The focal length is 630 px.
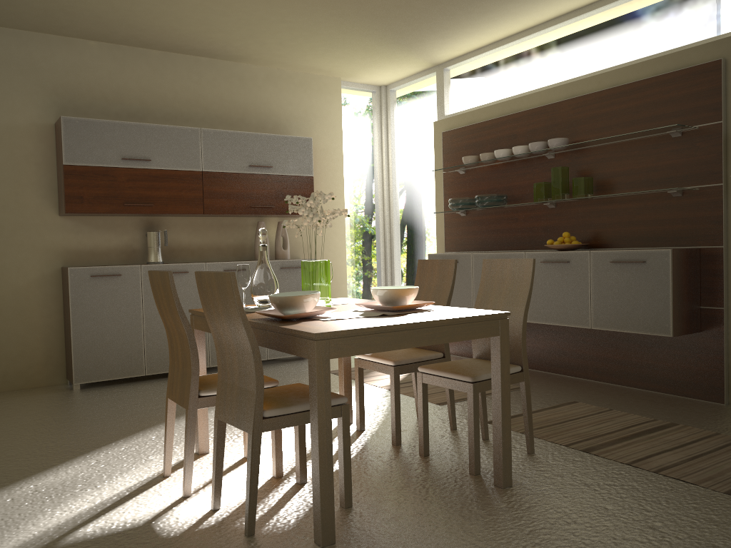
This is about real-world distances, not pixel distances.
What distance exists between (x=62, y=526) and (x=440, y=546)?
153 centimetres

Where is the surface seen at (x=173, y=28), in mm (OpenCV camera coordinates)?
(-1619, -2064, 5327)

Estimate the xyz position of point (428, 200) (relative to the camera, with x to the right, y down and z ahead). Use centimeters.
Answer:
(68, -79, 685)

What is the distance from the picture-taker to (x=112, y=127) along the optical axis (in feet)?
17.5

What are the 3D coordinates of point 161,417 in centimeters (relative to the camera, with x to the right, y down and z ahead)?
(-137, 97, 425)

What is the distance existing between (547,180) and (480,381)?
2.78 metres

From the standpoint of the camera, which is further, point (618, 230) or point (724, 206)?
point (618, 230)

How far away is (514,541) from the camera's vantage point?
2.32 metres

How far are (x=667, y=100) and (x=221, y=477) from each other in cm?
382

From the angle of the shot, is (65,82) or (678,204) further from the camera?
(65,82)

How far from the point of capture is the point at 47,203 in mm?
5380

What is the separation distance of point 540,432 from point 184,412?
93.3 inches

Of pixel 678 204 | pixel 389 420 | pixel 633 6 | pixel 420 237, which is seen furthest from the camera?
pixel 420 237

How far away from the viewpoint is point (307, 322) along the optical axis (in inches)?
104

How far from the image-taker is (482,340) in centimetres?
344

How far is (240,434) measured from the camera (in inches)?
149

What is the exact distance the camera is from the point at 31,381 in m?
5.33

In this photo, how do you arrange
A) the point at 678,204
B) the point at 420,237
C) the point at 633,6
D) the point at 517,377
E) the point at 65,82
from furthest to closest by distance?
1. the point at 420,237
2. the point at 65,82
3. the point at 633,6
4. the point at 678,204
5. the point at 517,377

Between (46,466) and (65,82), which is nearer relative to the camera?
(46,466)

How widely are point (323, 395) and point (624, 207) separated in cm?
332

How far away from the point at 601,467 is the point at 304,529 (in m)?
1.51

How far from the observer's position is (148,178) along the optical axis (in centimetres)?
551

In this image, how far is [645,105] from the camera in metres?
4.54
